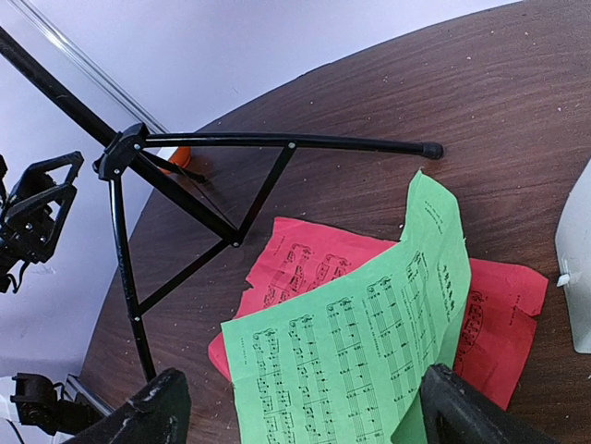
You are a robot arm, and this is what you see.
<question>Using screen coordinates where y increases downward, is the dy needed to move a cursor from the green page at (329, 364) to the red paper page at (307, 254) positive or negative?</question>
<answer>negative</answer>
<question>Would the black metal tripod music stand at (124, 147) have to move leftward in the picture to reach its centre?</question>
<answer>no</answer>
